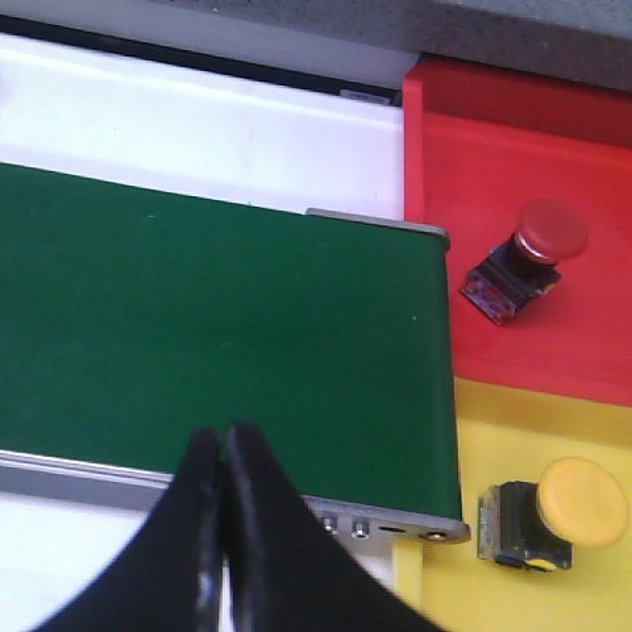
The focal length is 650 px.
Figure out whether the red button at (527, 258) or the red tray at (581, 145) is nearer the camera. The closer one is the red button.
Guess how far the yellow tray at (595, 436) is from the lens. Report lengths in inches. Around 14.4 in.
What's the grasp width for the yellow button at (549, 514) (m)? About 0.038 m across.
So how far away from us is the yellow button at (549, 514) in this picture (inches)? Its depth is about 10.8 in.
